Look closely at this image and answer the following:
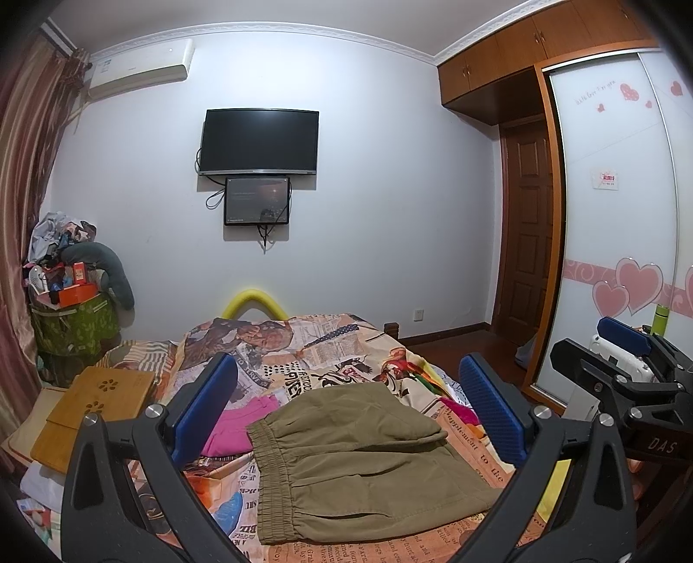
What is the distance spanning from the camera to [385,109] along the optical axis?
66.78 inches

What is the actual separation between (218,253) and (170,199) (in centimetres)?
48.8

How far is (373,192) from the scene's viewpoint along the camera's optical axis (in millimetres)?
1797

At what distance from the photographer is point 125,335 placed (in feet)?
4.471

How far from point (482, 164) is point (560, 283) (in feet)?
4.810

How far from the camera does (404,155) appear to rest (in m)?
1.821

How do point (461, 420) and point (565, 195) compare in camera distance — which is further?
point (565, 195)

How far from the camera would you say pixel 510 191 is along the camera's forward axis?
2.035 meters

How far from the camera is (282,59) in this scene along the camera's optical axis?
1.367 m

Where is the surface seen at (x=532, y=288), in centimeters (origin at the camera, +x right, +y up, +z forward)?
(157.2, -8.5, 186.3)

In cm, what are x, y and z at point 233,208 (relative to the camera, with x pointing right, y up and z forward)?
(-68.0, 41.9, 144.1)

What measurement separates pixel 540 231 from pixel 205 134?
2552 millimetres

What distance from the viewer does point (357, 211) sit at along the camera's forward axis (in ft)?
5.854

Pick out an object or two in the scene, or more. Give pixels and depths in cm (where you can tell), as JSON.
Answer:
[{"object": "cluttered green basket", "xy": [72, 320]}, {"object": "patterned bedspread", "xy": [312, 346], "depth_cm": 88.6}, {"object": "wooden lap tray", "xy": [95, 408]}, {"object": "pink garment", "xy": [242, 424], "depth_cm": 54.1}]

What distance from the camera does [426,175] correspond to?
1.913 metres

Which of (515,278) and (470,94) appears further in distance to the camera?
(515,278)

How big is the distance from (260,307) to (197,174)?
962 millimetres

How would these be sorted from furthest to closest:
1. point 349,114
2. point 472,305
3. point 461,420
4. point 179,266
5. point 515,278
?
point 472,305
point 515,278
point 349,114
point 179,266
point 461,420
